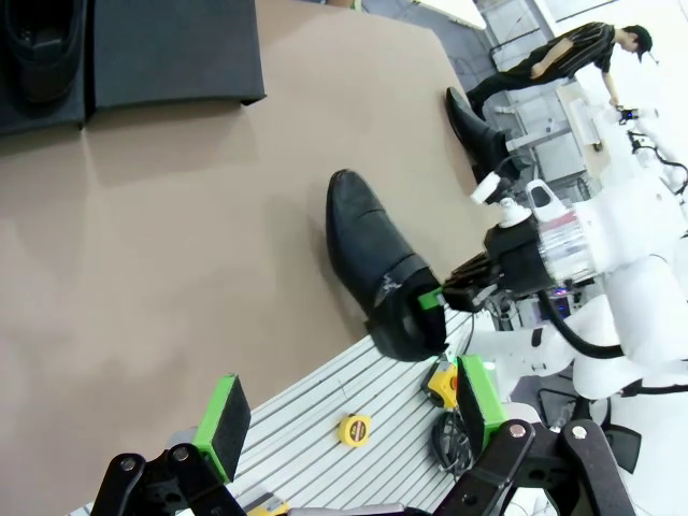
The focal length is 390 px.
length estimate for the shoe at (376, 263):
271 millimeters
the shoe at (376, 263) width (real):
99 millimeters
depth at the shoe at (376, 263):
493 millimeters
